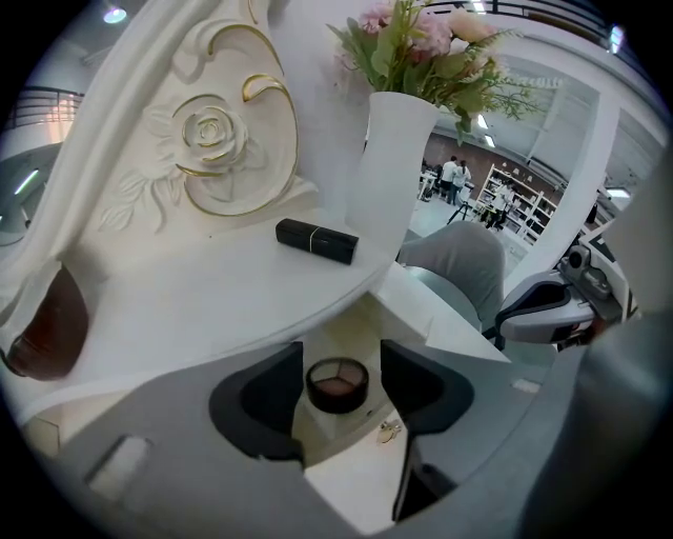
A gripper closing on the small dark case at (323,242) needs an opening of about 2.3 centimetres.
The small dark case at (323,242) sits 13.0 centimetres from the camera.
